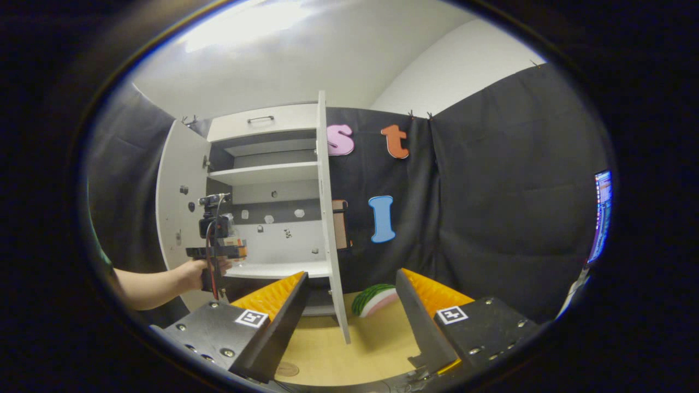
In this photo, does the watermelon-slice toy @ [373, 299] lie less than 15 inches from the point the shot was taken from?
no

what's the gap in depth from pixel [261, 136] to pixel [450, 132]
approx. 13.6 inches

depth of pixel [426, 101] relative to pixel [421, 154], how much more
approx. 8.5 inches

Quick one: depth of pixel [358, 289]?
approx. 38.8 inches

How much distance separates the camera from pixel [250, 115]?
approx. 21.5 inches

